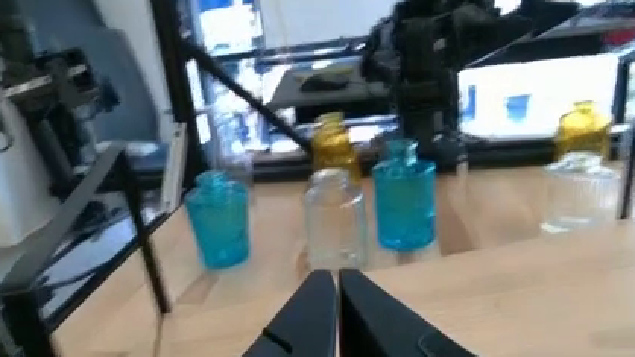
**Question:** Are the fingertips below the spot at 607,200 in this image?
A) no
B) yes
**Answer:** B)

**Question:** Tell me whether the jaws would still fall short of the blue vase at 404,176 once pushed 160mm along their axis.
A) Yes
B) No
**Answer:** A)

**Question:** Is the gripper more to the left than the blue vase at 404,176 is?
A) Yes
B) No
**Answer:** A)

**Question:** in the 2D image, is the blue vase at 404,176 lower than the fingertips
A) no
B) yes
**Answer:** A)

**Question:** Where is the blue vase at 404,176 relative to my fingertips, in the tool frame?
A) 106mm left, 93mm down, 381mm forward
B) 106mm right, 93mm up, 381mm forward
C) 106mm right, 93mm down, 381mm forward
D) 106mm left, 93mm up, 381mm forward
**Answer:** C)

